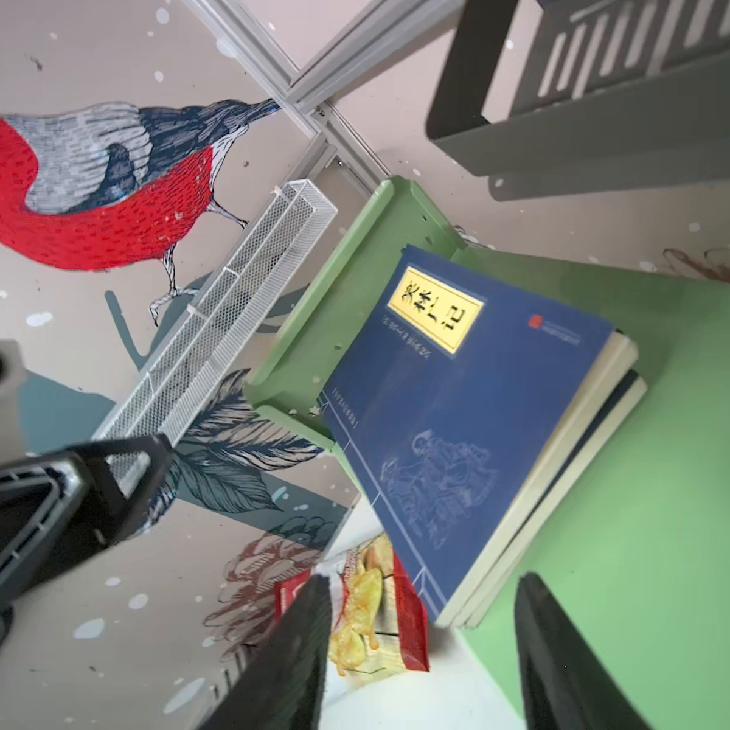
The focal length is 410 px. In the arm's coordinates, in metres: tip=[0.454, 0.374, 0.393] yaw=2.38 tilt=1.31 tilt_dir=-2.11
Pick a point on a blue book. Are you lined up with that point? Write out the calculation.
Blue book: pixel (475, 378)
Where the gripper would land if lowered vertically: (598, 665)
Gap right in the picture ≈ -0.010 m
Gap up in the picture ≈ 0.103 m
Picture right, in the arm's axes = (cos(yaw), sin(yaw)) = (cos(2.38), sin(2.38)) = (-0.724, 0.690)
Picture up, in the arm's axes = (-sin(yaw), cos(yaw)) = (-0.690, -0.724)
Move = gap right × picture right + gap up × picture up = -0.010 × (-0.724, 0.690) + 0.103 × (-0.690, -0.724) = (-0.064, -0.081) m
New position = tip + move = (0.454, 0.374) + (-0.064, -0.081) = (0.390, 0.293) m
Distance to move = √((-0.064)² + (-0.081)²) = 0.103 m
Lined up (within 0.02 m)? 0.103 ≥ 0.02, so no
